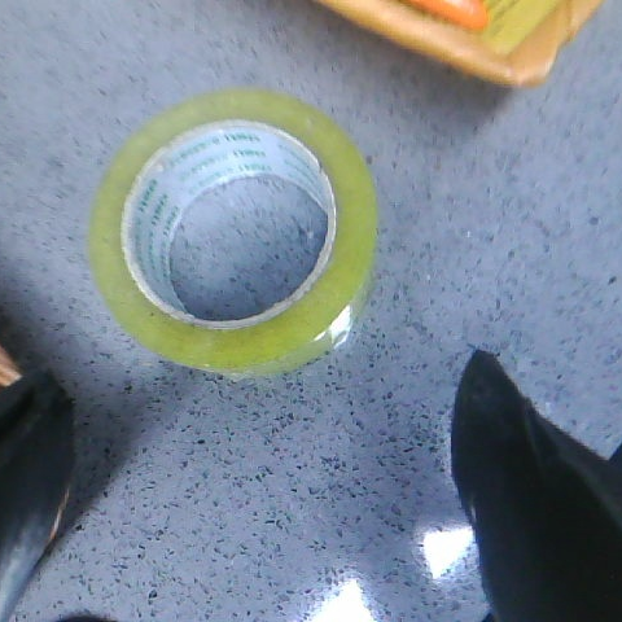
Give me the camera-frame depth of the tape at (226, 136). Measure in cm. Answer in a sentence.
From the lens, the tape at (226, 136) is about 25.4 cm away.
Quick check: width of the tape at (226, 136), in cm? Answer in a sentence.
Measured across, the tape at (226, 136) comes to 10.8 cm.
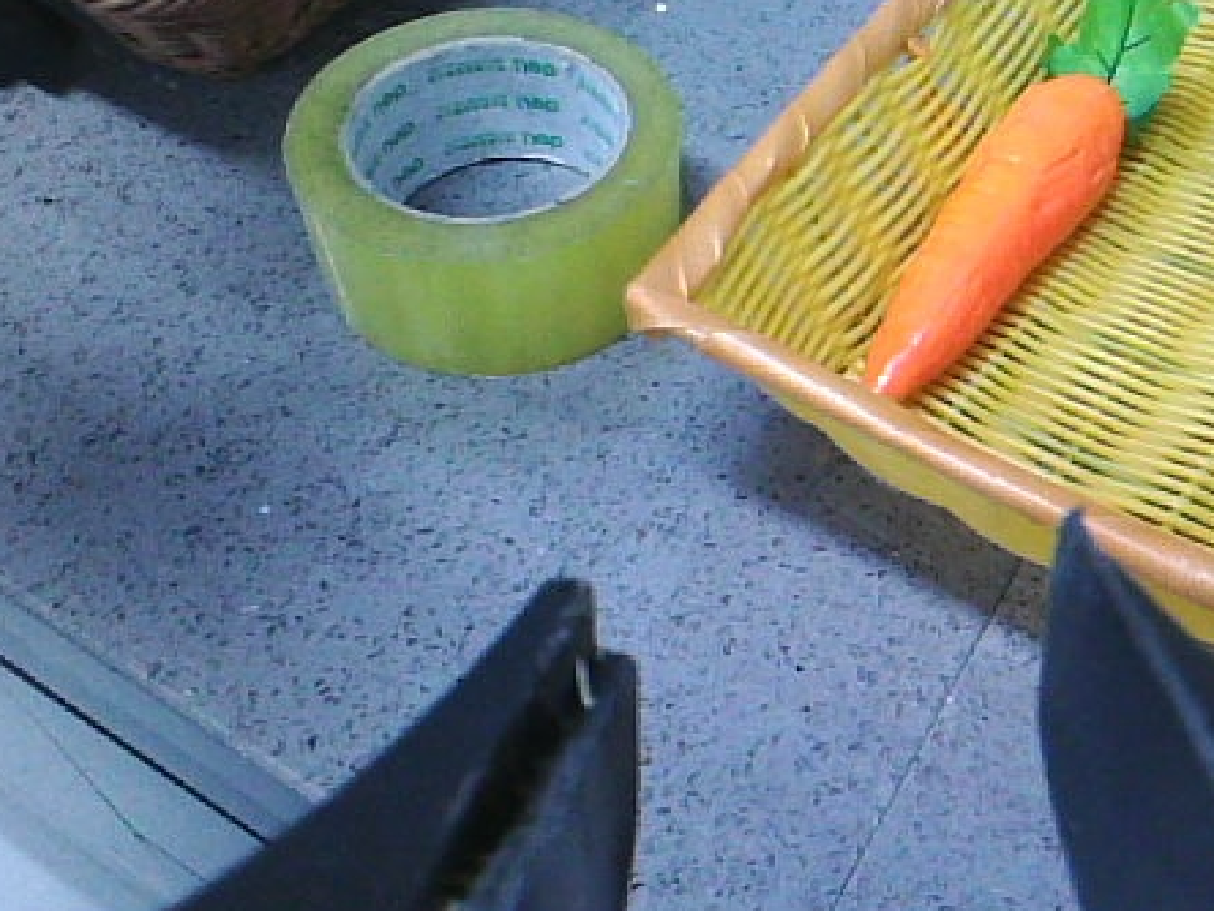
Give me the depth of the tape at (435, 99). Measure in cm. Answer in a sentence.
From the lens, the tape at (435, 99) is about 42.0 cm away.
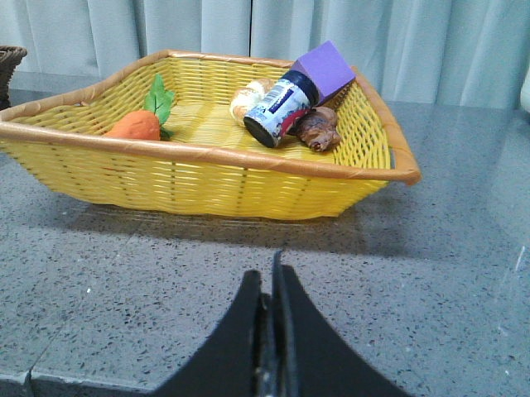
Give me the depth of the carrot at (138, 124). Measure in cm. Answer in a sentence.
From the lens, the carrot at (138, 124) is about 38.5 cm away.
